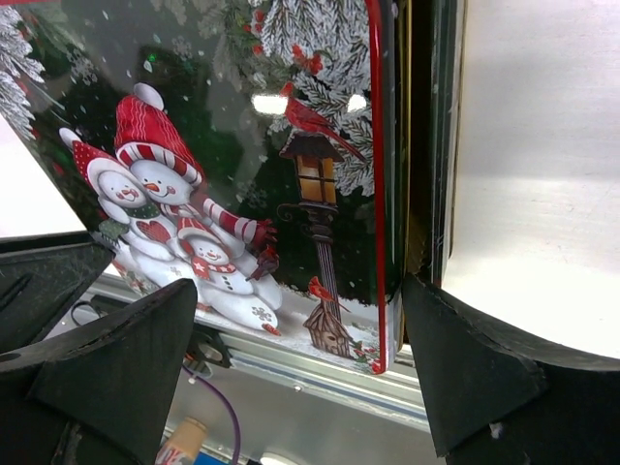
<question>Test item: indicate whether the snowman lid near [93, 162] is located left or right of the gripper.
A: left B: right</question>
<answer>A</answer>
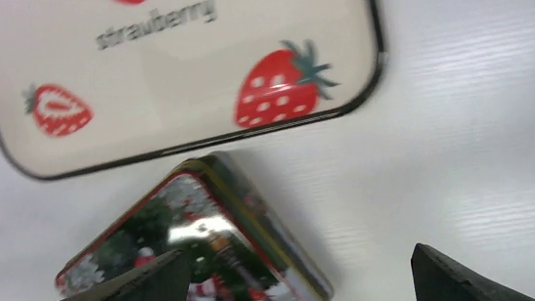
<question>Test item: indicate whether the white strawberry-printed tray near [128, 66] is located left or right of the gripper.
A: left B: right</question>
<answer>A</answer>
